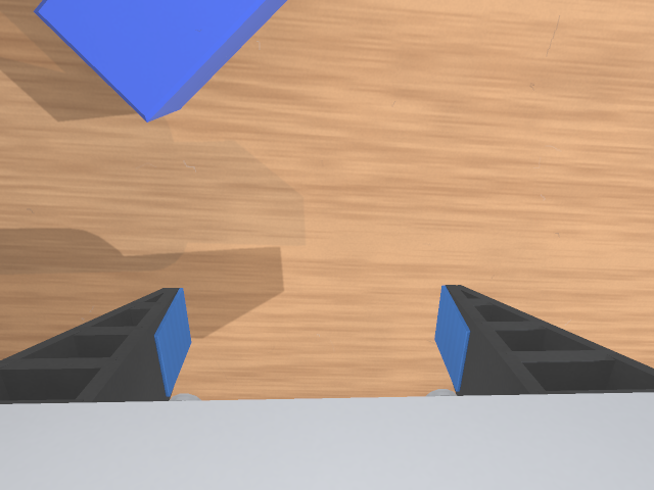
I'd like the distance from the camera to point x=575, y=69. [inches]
About 5.3 inches.
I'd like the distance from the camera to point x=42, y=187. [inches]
About 5.5 inches.
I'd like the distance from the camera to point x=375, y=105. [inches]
About 5.4 inches.
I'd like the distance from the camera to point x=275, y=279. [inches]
About 6.2 inches.
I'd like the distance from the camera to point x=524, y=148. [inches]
About 5.7 inches.
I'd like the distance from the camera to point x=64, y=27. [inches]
About 3.7 inches.
